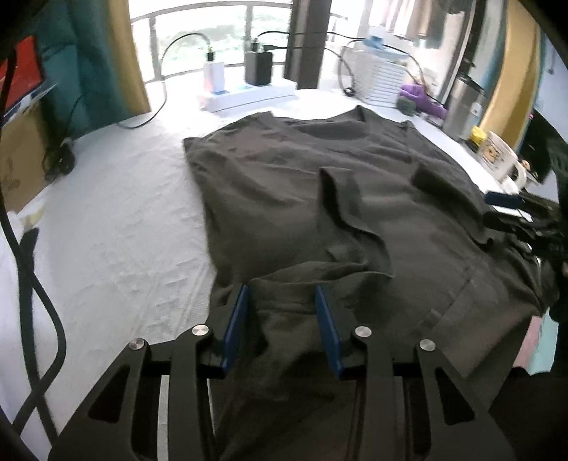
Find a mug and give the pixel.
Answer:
(497, 159)

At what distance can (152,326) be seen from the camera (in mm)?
114

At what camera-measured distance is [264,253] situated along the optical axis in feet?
0.475

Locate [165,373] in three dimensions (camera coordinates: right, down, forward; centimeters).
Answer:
(-4.4, 5.2, 6.0)

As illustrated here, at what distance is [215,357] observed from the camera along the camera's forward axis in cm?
6.4

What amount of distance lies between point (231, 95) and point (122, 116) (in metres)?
0.210

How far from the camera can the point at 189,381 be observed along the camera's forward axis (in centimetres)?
4.9

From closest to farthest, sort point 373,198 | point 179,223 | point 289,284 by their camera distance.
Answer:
point 289,284, point 179,223, point 373,198

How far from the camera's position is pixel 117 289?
0.123 m

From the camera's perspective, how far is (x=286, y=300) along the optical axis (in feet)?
0.416

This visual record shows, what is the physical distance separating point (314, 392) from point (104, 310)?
15.2 centimetres

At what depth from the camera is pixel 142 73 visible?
236 mm

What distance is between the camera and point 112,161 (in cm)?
20.7

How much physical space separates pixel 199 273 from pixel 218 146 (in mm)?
144

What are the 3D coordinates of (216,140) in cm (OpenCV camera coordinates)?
(-7.7, -10.9, 22.9)

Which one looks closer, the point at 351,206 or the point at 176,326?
the point at 176,326

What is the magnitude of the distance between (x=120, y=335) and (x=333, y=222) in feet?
0.584

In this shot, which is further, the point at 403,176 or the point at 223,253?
the point at 403,176
